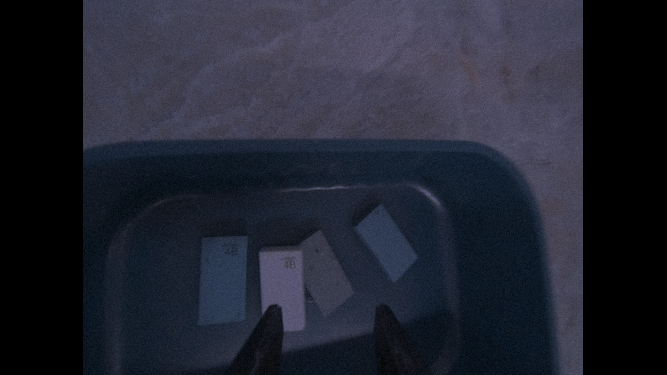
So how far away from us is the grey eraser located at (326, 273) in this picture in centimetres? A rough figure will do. 16
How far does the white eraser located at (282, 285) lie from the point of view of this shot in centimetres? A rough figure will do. 15
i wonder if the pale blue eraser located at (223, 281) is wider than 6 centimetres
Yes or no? No.
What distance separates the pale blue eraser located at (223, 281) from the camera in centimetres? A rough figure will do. 14
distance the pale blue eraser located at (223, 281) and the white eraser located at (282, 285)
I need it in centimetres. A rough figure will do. 3
